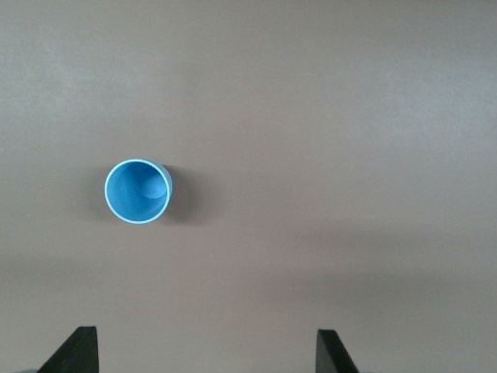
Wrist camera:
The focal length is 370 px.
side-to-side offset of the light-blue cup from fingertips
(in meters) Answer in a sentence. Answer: Relative to the jaws, the side-to-side position of the light-blue cup is 0.126 meters left.
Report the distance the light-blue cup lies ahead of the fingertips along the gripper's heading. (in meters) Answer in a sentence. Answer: The along-axis distance from the fingertips to the light-blue cup works out to 0.393 meters.
